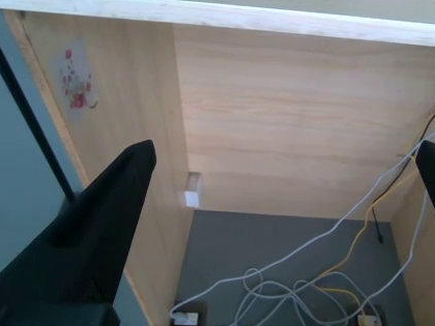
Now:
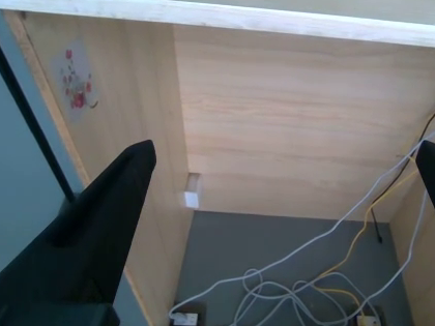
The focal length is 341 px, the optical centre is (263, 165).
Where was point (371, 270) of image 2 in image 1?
[371, 270]
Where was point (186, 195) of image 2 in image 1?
[187, 194]
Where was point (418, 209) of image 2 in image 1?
[419, 209]
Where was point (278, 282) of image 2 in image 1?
[278, 281]
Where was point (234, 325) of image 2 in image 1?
[235, 325]
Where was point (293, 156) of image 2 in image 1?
[294, 156]
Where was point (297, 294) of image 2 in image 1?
[298, 293]
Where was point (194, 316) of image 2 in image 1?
[194, 315]
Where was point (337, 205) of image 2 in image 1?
[337, 204]
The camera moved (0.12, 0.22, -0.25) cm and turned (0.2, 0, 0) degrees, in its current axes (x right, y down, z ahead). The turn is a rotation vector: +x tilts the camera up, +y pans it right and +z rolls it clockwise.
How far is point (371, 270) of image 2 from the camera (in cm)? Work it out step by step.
In image 1: (371, 270)
Lens distortion: small
With the camera's turn undone = (371, 270) rotated by (-0.2, 0, 0) degrees = (371, 271)
Parallax in y = 271 - 270 = 1 px, too small to triangulate
Depth: about 114.8 cm
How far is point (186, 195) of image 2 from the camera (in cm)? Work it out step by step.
In image 1: (187, 194)
Lens distortion: small
With the camera's turn undone = (187, 194) rotated by (-0.2, 0, 0) degrees = (187, 195)
Parallax in x = 187 - 186 = 1 px, too small to triangulate
Depth: about 107.2 cm
